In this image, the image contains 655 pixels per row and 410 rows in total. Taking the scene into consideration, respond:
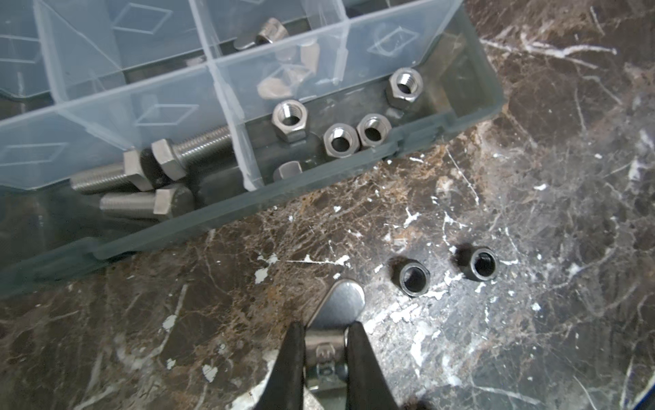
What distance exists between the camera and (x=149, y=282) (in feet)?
0.50

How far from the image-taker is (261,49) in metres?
0.12

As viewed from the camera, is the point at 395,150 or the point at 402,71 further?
the point at 402,71

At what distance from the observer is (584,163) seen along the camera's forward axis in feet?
0.59

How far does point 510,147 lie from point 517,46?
0.09m

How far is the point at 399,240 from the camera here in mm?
165

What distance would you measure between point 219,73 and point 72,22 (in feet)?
0.31

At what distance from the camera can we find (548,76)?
191 millimetres

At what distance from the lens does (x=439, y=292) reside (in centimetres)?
16.1

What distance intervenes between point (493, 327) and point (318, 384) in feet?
0.48

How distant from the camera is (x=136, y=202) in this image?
0.462ft

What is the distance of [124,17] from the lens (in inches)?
5.40

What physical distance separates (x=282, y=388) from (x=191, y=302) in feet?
0.40

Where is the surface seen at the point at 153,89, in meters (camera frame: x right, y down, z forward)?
(-0.084, -0.053, 0.112)

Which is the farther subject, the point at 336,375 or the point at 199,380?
the point at 199,380

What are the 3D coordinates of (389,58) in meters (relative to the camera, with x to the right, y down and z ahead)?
(0.044, -0.094, 0.159)

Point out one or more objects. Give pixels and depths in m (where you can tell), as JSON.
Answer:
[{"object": "silver wing nut", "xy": [341, 301], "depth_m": 0.088}, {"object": "smoky-grey organizer box", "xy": [247, 212]}]

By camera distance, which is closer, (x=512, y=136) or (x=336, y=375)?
(x=336, y=375)
